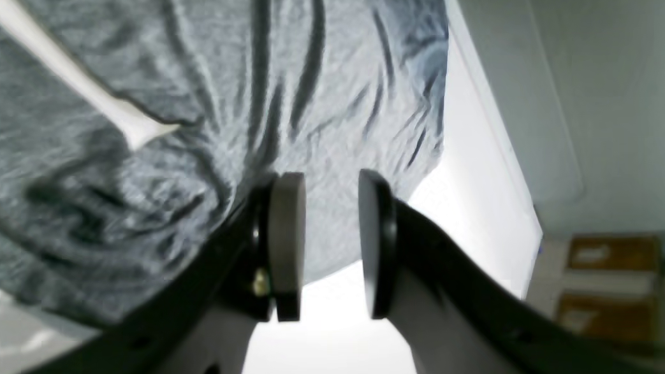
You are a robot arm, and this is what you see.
Question: Depth of point (468, 204) from the viewer, in centimeters?
Answer: 56.4

Question: What's the front-to-back distance from point (210, 72) to point (560, 67), relative to the camera, in centimeters?
Answer: 31.2

Question: Estimate depth: point (122, 64). Answer in centimeters.
Answer: 24.3

